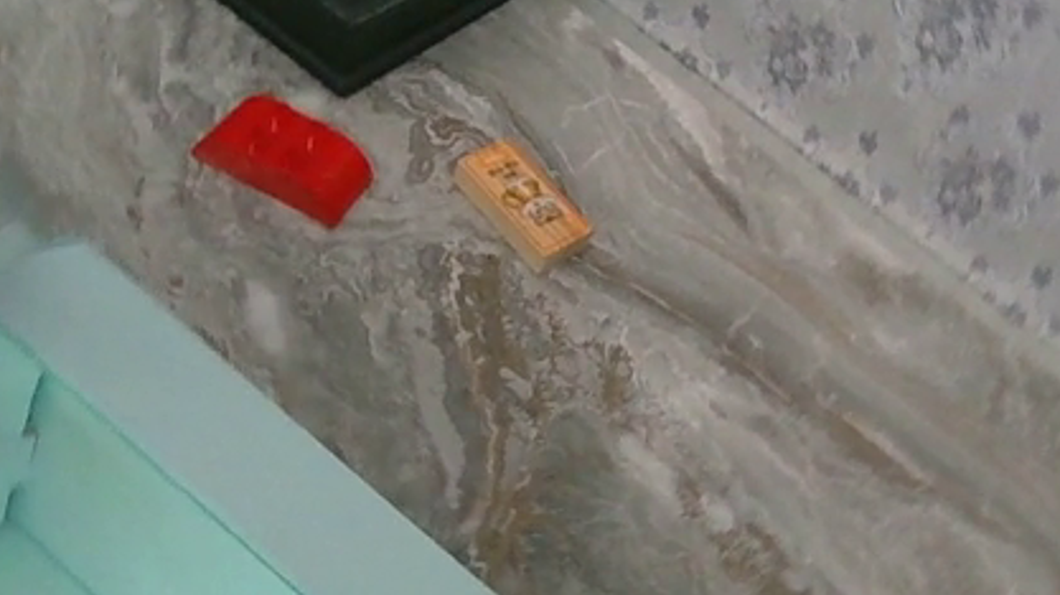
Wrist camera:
Question: If the arms must not cross, with one working from the image's left and the other from its right, which object goes to the left arm, the small red block at x=280, y=151 or the wooden block at x=502, y=181?
Answer: the small red block

Question: Would pushing the small red block at x=280, y=151 toward the wooden block at x=502, y=181 send it rightward in this image?
Answer: yes

